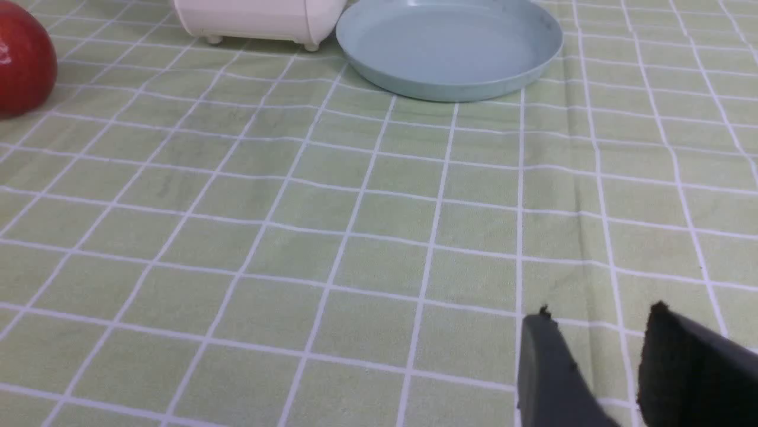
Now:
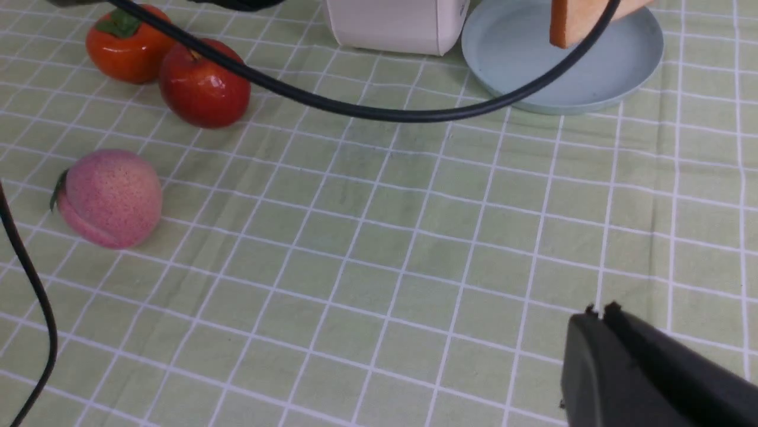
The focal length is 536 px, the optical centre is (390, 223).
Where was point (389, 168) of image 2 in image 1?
[236, 157]
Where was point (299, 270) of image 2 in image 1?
[76, 281]
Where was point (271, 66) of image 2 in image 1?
[98, 60]
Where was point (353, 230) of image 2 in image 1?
[172, 227]
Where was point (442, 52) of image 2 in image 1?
[314, 39]
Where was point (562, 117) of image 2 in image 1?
[457, 105]
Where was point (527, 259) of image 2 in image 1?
[420, 250]
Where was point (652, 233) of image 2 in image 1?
[579, 214]
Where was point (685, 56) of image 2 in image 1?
[585, 52]
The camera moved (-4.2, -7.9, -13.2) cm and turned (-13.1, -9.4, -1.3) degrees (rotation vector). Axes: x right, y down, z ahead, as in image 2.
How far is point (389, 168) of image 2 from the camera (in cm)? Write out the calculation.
Match in image 1: (236, 157)
Lens distortion: small
Corrected for the turn = (236, 157) rotated by (13.1, 9.4, 1.3) degrees = (325, 28)
Parallax in y = 28 - 168 = -140 px
Pixels from centre = 28 - 223 = -195 px
Depth = (focal length * move down - pixels from centre * move ahead) / parallax = (536 * (-7.9) - (-195) * (-13.2)) / (-140) = (-4234.4 - 2574) / (-140) = -6808.4 / (-140) = 48.6 cm
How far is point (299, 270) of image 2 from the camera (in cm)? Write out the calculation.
Match in image 1: (76, 281)
Lens distortion: small
Corrected for the turn = (76, 281) rotated by (13.1, 9.4, 1.3) degrees = (184, 152)
Parallax in y = 152 - 270 = -118 px
Pixels from centre = 152 - 223 = -71 px
Depth = (focal length * move down - pixels from centre * move ahead) / parallax = (536 * (-7.9) - (-71) * (-13.2)) / (-118) = (-4234.4 - 937.2) / (-118) = -5171.6 / (-118) = 43.8 cm
